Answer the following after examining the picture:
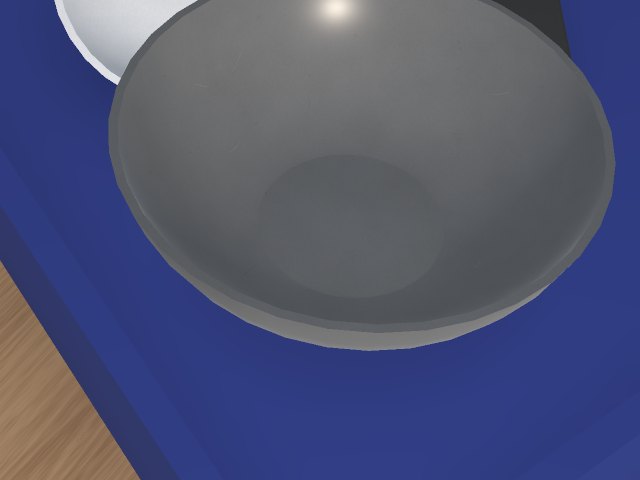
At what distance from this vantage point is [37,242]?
0.321 m

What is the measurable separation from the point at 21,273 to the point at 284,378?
0.327 ft

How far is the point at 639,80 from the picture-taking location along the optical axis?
494 millimetres

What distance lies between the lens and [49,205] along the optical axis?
46.1 cm

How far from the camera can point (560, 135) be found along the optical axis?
420 millimetres

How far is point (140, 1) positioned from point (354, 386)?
0.595 ft

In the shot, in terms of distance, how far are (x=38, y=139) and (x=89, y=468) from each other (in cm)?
13.5

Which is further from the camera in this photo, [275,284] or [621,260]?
[621,260]

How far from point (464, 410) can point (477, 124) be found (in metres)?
0.105

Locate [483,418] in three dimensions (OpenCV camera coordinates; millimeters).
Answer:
(57, 63, 424)

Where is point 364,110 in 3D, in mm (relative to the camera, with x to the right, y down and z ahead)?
(17, -49, 458)

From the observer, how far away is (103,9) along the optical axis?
1.585ft

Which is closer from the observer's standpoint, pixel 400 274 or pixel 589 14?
pixel 400 274

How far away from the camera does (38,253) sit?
0.320 m

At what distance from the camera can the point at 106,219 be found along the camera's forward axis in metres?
0.458

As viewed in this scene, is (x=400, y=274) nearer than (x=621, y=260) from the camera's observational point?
Yes

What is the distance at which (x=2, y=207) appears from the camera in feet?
1.070
